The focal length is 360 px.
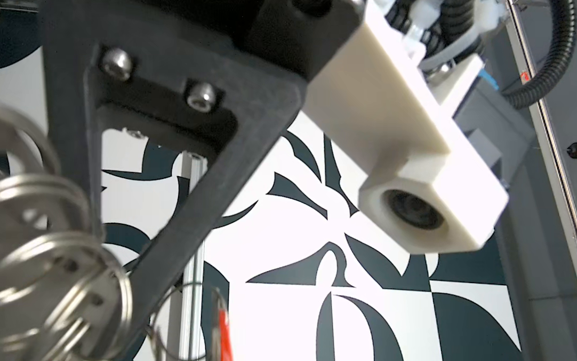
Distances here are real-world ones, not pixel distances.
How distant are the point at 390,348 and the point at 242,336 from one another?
0.769 feet

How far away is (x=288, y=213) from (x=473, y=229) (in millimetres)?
521

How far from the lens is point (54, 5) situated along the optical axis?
2.94 inches

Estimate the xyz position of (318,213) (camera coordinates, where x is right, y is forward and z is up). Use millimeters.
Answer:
(46, 647, -56)

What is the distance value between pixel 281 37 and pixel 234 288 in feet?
1.722

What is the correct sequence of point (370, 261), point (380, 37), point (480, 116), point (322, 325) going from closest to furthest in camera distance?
point (380, 37), point (480, 116), point (322, 325), point (370, 261)

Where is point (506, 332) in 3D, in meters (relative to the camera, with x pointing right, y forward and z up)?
(0.346, 0.652, -0.233)

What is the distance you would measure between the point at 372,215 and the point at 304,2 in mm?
83

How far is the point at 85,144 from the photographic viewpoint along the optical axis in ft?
0.257

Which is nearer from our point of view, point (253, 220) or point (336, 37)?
point (336, 37)

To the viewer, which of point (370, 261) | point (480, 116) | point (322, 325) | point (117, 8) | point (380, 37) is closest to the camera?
point (117, 8)

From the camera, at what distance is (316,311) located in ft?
1.918

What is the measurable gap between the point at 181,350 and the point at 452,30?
49.1 centimetres

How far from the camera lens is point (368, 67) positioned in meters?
0.111

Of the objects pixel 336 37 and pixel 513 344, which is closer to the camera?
pixel 336 37

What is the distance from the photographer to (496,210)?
12.1cm

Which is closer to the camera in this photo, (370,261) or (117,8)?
(117,8)

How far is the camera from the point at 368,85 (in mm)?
115

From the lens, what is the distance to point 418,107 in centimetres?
11.2

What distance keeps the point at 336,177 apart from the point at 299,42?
0.603m

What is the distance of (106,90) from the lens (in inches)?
3.43

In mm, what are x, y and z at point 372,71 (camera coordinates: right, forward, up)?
(23, 112, 29)

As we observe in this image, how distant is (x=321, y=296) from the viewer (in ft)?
1.953
